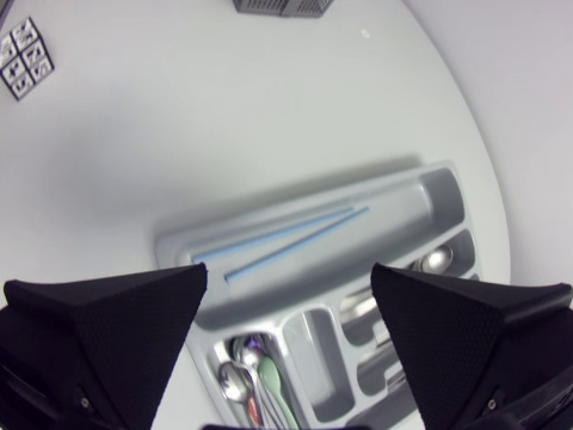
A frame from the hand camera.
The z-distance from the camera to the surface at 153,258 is 8.4 in.
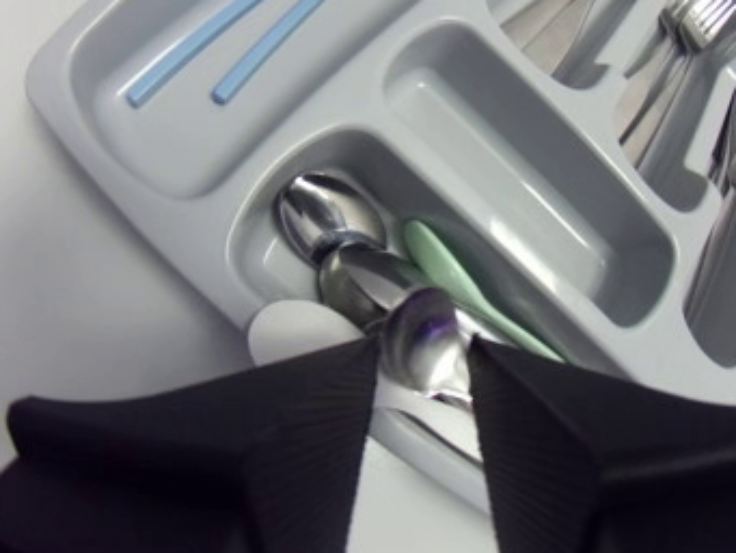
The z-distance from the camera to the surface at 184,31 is 6.4 in.
